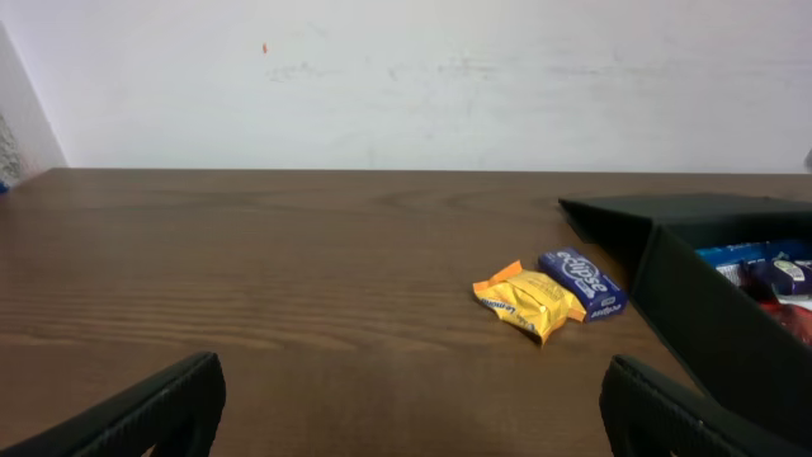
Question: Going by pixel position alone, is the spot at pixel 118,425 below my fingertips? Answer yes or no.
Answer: Yes.

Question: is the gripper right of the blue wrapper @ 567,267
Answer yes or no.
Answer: No

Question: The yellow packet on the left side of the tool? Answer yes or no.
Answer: No

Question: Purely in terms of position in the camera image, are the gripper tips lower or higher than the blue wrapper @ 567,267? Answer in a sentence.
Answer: The gripper tips are lower in the camera image.

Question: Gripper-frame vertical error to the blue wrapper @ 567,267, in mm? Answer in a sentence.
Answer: The TCP, moving up or down in the gripper's frame to center on the blue wrapper @ 567,267, needs to go 120 mm down.

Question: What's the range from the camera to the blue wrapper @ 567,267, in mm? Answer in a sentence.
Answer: The camera is 368 mm from the blue wrapper @ 567,267.

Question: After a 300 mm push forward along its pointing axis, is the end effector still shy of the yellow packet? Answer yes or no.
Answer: No

